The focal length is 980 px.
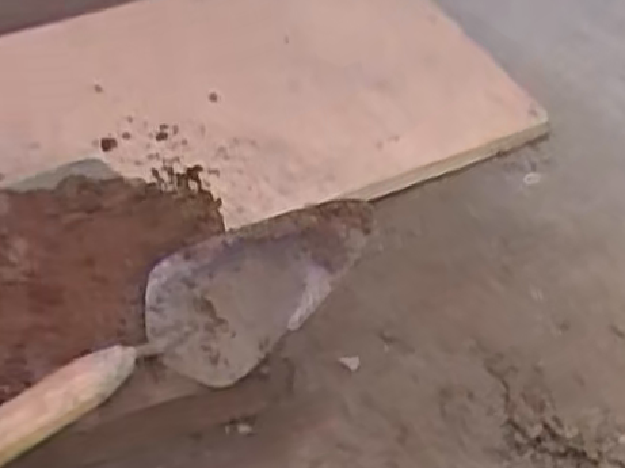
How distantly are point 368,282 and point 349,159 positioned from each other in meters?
0.14

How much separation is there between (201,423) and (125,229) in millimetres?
143

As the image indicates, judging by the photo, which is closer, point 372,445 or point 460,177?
point 372,445

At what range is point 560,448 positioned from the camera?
2.416ft

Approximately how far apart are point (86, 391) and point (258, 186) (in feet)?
1.04

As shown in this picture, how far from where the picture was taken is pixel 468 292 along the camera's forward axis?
80.1 cm

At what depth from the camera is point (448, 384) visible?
28.84 inches

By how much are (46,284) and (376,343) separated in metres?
0.25

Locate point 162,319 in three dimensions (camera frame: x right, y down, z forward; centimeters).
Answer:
(-9.6, 5.5, 62.3)

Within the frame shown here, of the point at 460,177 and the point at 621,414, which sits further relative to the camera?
the point at 460,177

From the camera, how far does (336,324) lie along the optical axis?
2.482 ft

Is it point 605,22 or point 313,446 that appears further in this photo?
point 605,22

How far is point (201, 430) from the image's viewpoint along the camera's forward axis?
654 mm

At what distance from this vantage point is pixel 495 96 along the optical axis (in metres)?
0.90

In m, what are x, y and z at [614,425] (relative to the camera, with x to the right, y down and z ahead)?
(0.216, 0.137, 0.712)

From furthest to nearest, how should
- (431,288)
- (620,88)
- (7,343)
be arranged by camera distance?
(620,88) > (431,288) > (7,343)

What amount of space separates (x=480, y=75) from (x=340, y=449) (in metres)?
0.38

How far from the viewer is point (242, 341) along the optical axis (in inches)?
24.76

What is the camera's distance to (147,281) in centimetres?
64.1

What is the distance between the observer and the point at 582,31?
103.6 cm

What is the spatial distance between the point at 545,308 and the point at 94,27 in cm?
46.9

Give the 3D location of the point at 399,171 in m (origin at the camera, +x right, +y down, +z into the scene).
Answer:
(0.076, -0.055, 0.870)

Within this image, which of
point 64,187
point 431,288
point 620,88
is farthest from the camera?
point 620,88
